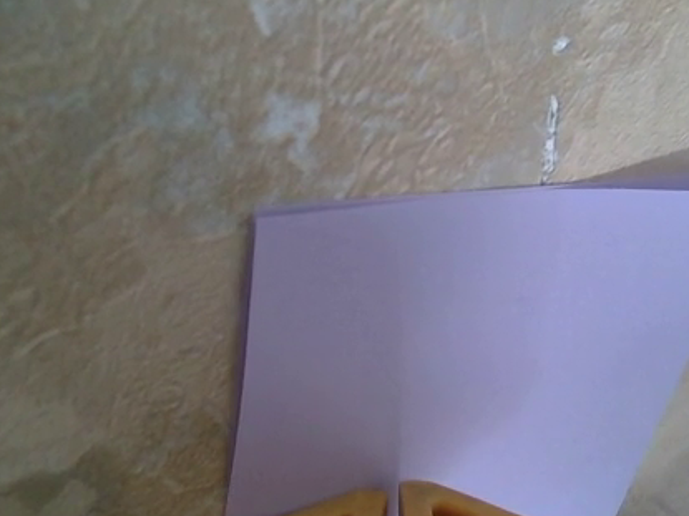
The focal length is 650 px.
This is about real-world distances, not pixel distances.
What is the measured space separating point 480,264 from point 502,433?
0.04 metres

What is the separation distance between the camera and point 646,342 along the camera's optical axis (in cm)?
11.7

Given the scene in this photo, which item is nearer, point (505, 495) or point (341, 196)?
point (341, 196)

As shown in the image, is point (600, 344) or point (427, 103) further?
point (600, 344)

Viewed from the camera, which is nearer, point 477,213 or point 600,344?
point 477,213

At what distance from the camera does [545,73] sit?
7.4cm

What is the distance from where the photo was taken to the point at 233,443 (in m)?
0.07

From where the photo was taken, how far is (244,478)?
0.07 metres

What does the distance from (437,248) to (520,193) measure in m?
0.01

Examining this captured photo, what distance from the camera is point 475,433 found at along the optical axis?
0.10 m

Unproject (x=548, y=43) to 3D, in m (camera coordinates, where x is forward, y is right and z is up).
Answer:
(0.072, 0.023, 0.024)

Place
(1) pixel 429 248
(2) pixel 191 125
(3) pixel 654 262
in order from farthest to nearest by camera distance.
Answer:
(3) pixel 654 262, (1) pixel 429 248, (2) pixel 191 125

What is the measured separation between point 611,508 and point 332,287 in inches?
4.58

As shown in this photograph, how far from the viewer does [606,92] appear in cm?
8.2

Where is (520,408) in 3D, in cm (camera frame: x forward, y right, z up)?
(10.1, 2.8, -2.4)

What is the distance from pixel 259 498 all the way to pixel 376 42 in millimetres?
53

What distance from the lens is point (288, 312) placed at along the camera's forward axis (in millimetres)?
67

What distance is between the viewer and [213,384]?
6.5cm

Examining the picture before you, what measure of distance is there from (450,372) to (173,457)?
0.125 ft

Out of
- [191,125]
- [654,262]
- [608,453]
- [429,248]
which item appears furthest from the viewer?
[608,453]

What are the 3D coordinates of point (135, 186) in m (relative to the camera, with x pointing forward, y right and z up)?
(0.052, -0.016, 0.006)

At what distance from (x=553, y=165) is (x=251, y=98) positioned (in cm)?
4.4

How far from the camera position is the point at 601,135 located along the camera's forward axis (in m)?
0.09
